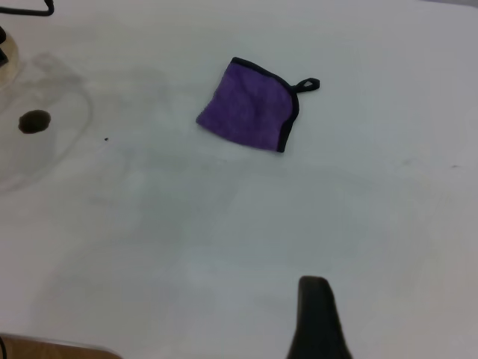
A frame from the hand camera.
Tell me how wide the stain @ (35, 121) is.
40 millimeters

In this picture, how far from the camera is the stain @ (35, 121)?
The camera is 591 millimeters from the stain @ (35, 121).

